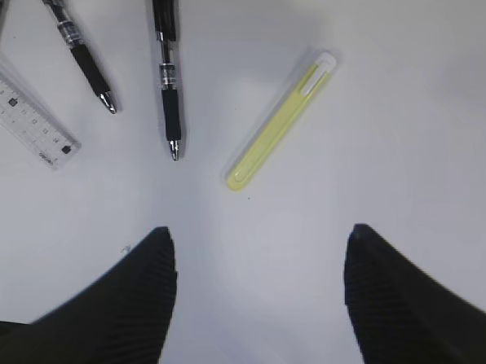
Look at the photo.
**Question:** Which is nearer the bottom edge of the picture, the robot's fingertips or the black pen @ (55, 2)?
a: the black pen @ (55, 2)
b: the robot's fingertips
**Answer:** b

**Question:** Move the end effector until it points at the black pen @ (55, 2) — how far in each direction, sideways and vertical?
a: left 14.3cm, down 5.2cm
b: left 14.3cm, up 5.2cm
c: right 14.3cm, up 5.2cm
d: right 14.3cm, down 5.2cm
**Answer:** b

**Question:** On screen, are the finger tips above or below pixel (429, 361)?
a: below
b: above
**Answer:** b

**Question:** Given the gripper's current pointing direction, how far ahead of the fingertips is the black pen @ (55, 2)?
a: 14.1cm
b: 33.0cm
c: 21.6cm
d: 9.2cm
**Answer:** c

